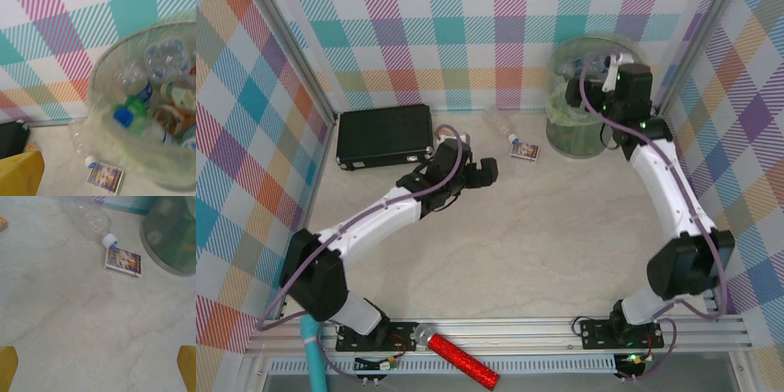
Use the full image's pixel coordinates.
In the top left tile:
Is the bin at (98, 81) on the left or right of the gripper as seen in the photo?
left
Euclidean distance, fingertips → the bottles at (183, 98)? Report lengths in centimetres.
18.8cm
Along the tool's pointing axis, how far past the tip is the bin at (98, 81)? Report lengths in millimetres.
171mm
